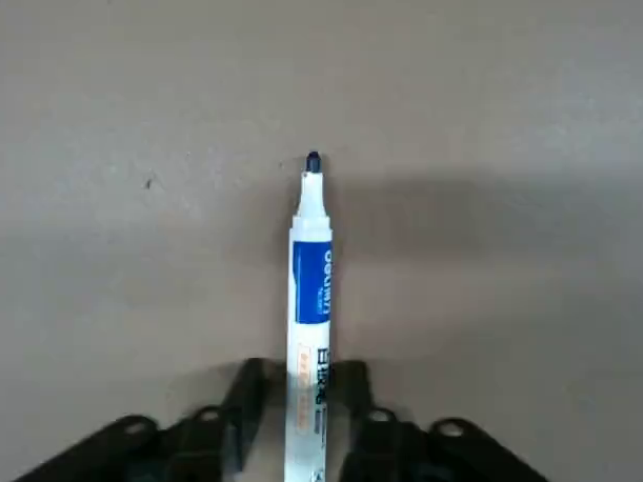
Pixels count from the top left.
How far does the camera sit from the marker near [308, 307]? No need to be exact. Write numbers in words.
One hundred thirty-five millimetres.
Compute the depth of the spot at [494, 432] in camera coordinates. No need to be exact. Write numbers in words.
One hundred fifty-four millimetres.
What's the length of the vector from the marker near [308, 307] to the spot at [494, 432]? No need to be exact. Write numbers in words.
Ninety millimetres.
